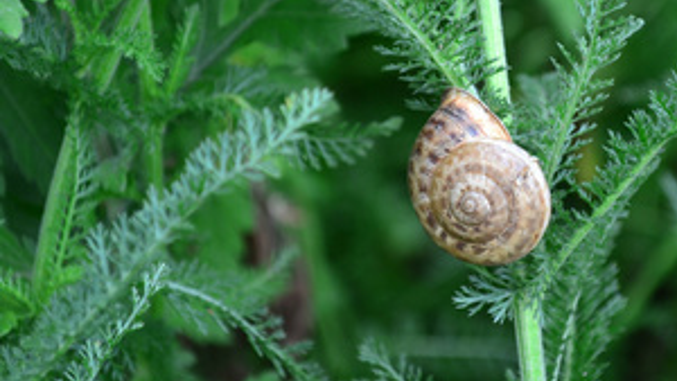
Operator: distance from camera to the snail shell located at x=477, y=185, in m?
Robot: 0.301
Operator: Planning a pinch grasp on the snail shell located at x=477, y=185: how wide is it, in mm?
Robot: 23
